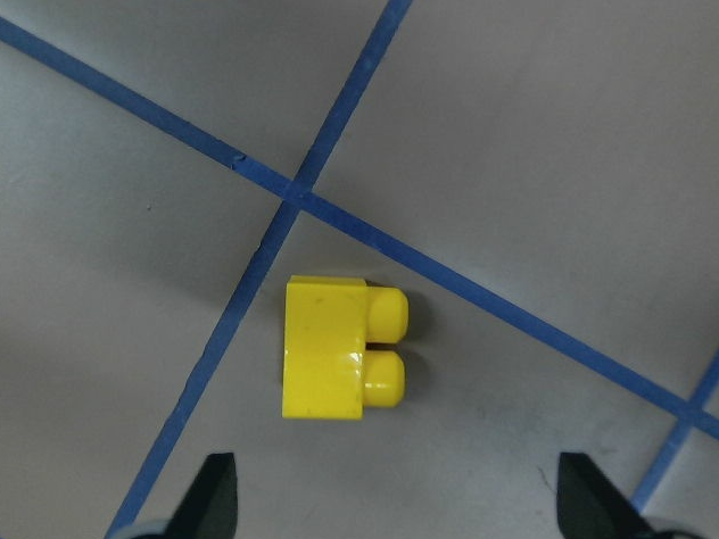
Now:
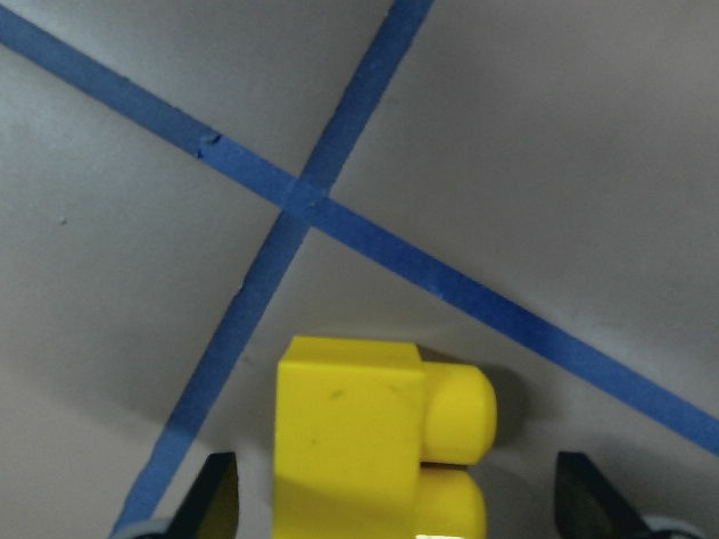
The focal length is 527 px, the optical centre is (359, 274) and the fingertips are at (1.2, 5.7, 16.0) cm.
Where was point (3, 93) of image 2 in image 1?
[111, 131]
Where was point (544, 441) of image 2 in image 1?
[441, 337]
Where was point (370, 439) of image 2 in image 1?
[338, 325]
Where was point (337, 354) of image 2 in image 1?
[318, 281]
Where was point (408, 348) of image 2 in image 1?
[360, 280]
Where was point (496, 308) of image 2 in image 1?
[411, 256]
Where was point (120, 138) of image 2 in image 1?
[184, 157]
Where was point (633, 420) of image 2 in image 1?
[493, 322]
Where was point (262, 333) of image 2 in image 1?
[271, 275]
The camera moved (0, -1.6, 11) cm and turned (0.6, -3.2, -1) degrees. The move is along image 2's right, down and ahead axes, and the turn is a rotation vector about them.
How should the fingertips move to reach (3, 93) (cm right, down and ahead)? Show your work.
Match in image 1: (111, 131)
Lens distortion: small
With the camera's turn undone = (111, 131) rotated by (-0.6, 3.2, 1) degrees = (149, 136)
Parallax in x = 149 - 3 = 146 px
Pixels from centre = 149 - 359 = -210 px
Depth = (focal length * move right - pixels from centre * move ahead) / parallax = (527 * 0 - (-210) * 11) / 146 = (0 - (-2310)) / 146 = 2310 / 146 = 15.8 cm
Right of the camera = (x - centre x) * depth / focal length = (3 - 359) * 15.8 / 527 = -10.7 cm
Down from the camera = (y - centre y) * depth / focal length = (93 - 274) * 15.8 / 527 = -5.4 cm
Offset = (right, down, depth) - fingertips = (-10.7, -5.4, 15.8) - (1.2, 5.7, 16.0) = (-11.9, -11.1, -0.2) cm
If I closed now, would that point be between the fingertips? no
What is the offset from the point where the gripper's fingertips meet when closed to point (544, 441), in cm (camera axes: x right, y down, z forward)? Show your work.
Match in image 1: (441, 337)
Lens distortion: small
With the camera's turn undone = (441, 337) rotated by (-0.6, 3.2, 1) degrees = (470, 345)
Parallax in y = 345 - 441 = -96 px
Pixels from centre = 345 - 274 = 71 px
Depth = (focal length * move down - pixels from centre * move ahead) / parallax = (527 * (-1.6) - 71 * 11) / (-96) = (-843.2 - 781) / (-96) = -1624.2 / (-96) = 16.9 cm
Right of the camera = (x - centre x) * depth / focal length = (544 - 359) * 16.9 / 527 = 5.9 cm
Down from the camera = (y - centre y) * depth / focal length = (441 - 274) * 16.9 / 527 = 5.4 cm
Offset = (right, down, depth) - fingertips = (5.9, 5.4, 16.9) - (1.2, 5.7, 16.0) = (4.7, -0.3, 0.9) cm
If I closed now, would that point be between the fingertips? maybe
